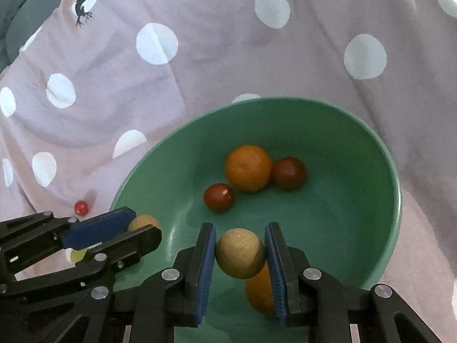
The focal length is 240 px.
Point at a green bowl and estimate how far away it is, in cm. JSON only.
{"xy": [343, 217], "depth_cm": 17.4}
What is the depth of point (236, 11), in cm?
31.9
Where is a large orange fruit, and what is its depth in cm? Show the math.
Position in the image: (249, 163)
Endpoints: (244, 191), (251, 145)
Apparent span = √((251 − 244)² + (191 − 145)²) = 47 px
True span ≈ 4.4 cm
Depth = focal length × true span ÷ apparent span = 240 × 4.4 ÷ 47 = 22.5 cm
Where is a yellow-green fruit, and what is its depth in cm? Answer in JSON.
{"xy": [240, 251], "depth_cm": 10.6}
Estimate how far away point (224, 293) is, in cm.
17.2
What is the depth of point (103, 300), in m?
0.060
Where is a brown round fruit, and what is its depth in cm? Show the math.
Position in the image: (219, 196)
Endpoints: (203, 197), (234, 197)
Apparent span = 234 − 203 = 31 px
True span ≈ 3.1 cm
Depth = focal length × true span ÷ apparent span = 240 × 3.1 ÷ 31 = 24.0 cm
